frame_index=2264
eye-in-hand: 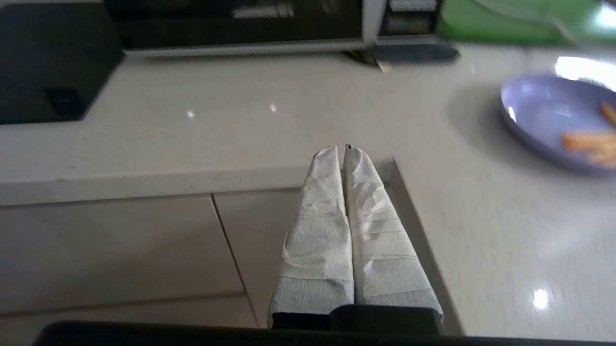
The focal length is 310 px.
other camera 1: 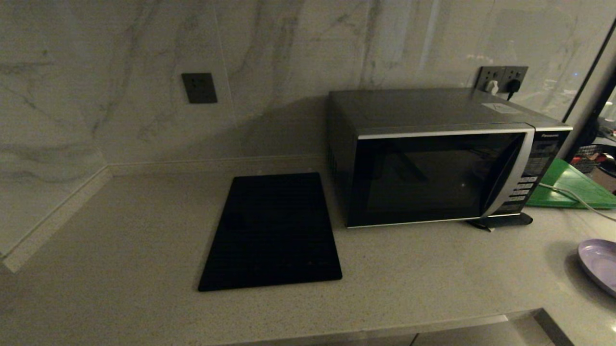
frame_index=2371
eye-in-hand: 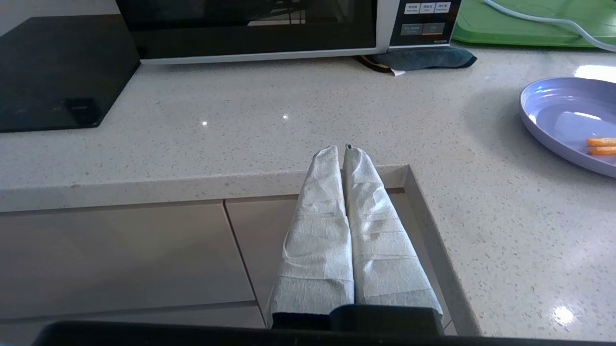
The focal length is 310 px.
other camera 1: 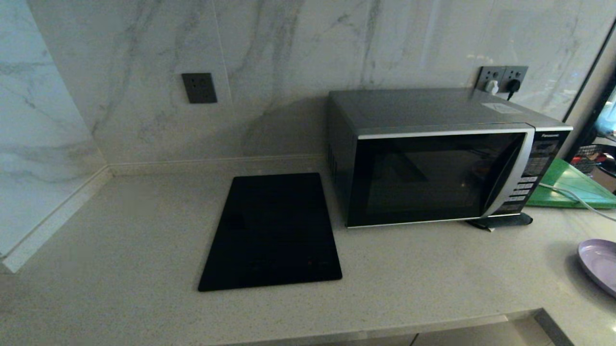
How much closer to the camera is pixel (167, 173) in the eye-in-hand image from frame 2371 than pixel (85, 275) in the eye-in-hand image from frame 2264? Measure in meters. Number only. 0.136
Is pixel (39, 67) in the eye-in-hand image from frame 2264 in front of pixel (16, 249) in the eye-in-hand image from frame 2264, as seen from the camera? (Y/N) N.
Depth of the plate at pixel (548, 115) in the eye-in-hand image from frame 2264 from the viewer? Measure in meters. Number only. 0.429
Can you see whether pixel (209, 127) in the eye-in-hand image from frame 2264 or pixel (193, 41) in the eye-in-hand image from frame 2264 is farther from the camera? pixel (193, 41) in the eye-in-hand image from frame 2264
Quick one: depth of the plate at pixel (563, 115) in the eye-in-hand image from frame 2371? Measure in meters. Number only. 0.415
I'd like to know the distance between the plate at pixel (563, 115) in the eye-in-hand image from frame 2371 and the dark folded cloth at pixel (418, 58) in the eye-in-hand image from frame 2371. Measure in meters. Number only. 0.217
